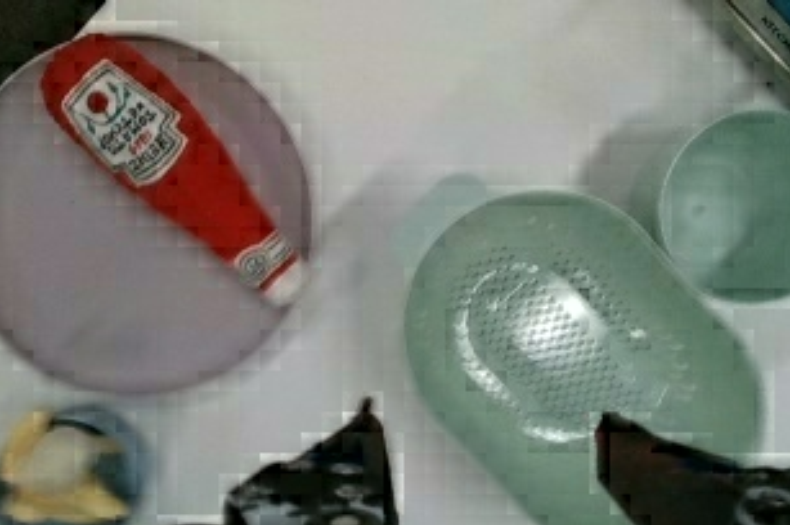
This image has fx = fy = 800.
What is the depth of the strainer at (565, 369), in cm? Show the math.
True size: about 17.7 cm
Opposite edges: (472, 452), (674, 273)
Size in pixels = sqrt((674 - 472)^2 + (452 - 273)^2) = 270 px
Depth = focal length * true size / size in pixels = 800 * 17.7 / 270 = 52.4 cm
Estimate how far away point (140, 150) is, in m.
0.531
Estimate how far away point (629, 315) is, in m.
0.540
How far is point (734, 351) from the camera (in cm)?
52.5
